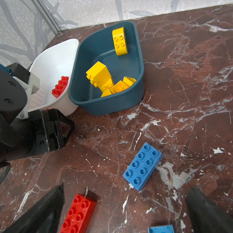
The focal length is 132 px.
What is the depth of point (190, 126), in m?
0.230
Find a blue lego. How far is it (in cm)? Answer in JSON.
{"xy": [142, 166], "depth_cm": 20.5}
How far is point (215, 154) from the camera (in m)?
0.199
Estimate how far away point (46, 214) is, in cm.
7.5
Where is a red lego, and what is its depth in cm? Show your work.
Position in the image: (78, 213)
Endpoints: (68, 211), (90, 220)
Size in pixels = sqrt((90 - 68)^2 + (220 - 211)^2) = 24 px
Physical size ≈ 3.6 cm
Distance = focal length * physical size / size in pixels = 132 * 3.6 / 24 = 19.8 cm
